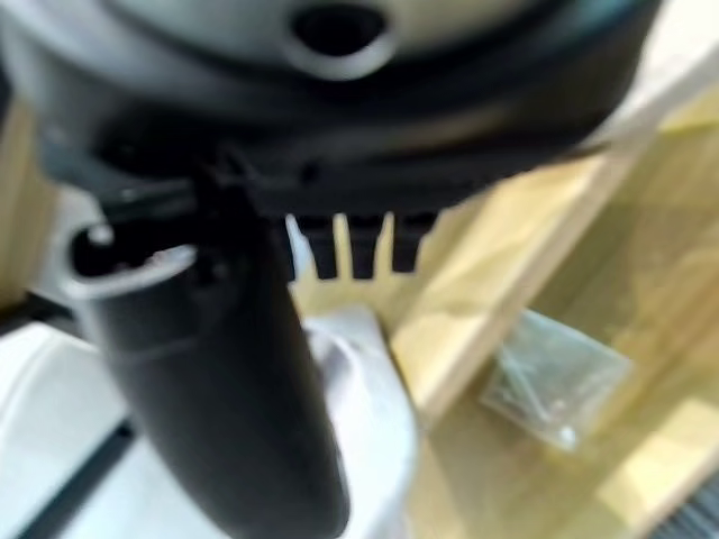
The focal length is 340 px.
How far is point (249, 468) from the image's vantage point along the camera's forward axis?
0.079m

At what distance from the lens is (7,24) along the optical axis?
1.55 inches

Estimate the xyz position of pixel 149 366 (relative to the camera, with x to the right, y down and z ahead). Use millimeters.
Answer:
(-38, 16, 63)

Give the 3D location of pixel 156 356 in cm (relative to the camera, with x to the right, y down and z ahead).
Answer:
(-3.7, 1.4, 6.2)

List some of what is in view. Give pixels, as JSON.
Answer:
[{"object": "pale slipper", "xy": [366, 405]}, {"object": "small clear plastic bag", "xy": [549, 377]}]

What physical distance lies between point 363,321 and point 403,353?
0.065 m

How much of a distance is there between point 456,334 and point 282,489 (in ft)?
0.439

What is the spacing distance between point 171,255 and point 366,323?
23.8 centimetres

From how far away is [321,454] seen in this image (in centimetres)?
8.8

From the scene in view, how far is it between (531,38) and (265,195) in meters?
0.047

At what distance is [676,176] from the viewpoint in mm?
288

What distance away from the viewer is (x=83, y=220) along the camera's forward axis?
299 millimetres

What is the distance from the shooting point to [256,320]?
6.8 cm

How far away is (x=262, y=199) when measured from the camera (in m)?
0.065

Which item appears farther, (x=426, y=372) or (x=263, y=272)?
(x=426, y=372)

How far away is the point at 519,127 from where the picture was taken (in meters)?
0.051

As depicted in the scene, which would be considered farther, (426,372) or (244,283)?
(426,372)

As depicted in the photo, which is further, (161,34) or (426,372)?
(426,372)
